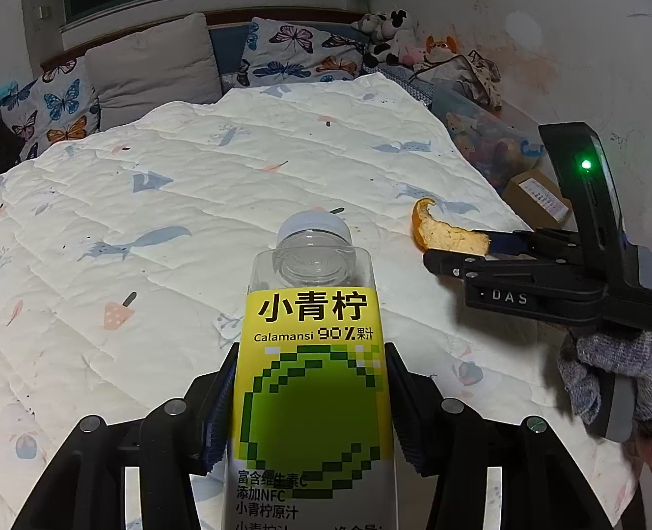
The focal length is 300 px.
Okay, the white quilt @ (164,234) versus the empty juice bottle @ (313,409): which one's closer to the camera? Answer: the empty juice bottle
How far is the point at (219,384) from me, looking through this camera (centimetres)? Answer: 8.7 cm
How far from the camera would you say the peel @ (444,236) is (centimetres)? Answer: 24.2 cm
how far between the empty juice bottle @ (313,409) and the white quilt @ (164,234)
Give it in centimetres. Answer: 20.4 cm
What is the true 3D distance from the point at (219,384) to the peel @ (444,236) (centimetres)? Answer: 21.4 cm
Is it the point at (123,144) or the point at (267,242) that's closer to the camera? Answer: the point at (267,242)
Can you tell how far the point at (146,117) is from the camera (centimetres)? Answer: 36.4 cm
